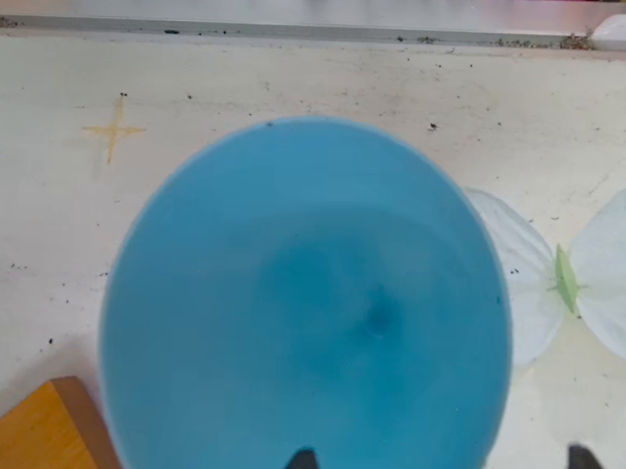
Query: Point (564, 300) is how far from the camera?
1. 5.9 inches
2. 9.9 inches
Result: 2.
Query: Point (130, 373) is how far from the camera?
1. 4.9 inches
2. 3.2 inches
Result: 1.
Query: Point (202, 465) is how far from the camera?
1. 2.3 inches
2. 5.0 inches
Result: 2.
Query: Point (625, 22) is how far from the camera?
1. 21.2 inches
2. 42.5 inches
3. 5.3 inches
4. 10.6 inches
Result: 4.
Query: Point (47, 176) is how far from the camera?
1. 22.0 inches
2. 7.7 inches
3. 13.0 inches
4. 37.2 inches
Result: 3.
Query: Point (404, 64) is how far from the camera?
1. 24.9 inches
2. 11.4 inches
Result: 2.
